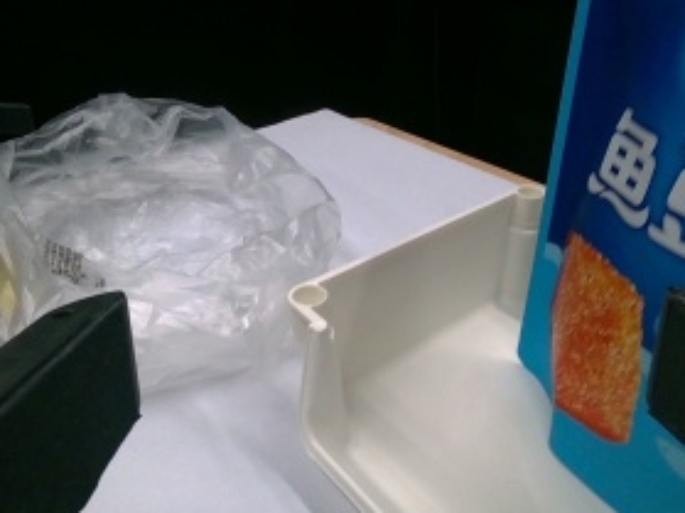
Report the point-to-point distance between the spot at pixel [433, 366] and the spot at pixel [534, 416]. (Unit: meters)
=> approximately 0.063 meters
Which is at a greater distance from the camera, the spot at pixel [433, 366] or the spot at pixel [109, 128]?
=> the spot at pixel [109, 128]
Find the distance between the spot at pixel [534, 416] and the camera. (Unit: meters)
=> approximately 0.290 meters
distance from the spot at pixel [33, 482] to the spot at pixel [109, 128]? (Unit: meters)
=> approximately 0.456 meters
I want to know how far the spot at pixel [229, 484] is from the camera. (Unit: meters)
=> approximately 0.260 meters
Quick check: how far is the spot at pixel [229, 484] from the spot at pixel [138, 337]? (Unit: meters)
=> approximately 0.087 meters
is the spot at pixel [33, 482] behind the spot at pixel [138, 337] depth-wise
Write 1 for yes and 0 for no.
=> 0
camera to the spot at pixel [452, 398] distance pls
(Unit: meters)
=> approximately 0.301 meters
